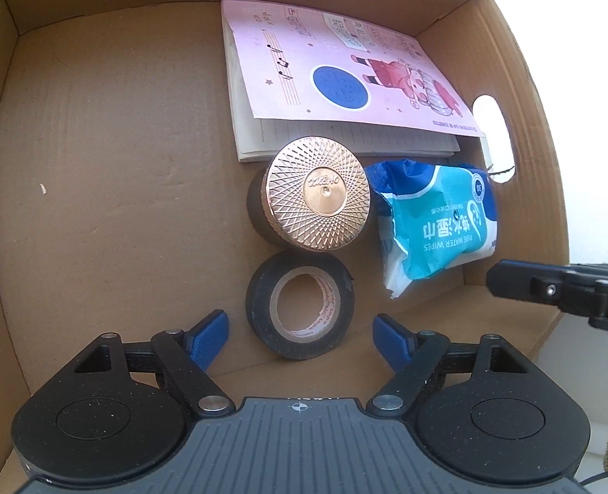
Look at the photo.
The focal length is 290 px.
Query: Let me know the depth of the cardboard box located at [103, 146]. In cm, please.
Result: 15.3 cm.
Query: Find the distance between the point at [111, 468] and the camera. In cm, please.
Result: 3.3 cm.
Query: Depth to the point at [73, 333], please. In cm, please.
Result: 13.9 cm.
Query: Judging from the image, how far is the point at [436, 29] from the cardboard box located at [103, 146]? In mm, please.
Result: 317 mm.
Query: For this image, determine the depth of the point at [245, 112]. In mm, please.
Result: 174 mm.
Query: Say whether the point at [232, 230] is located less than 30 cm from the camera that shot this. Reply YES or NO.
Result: YES.
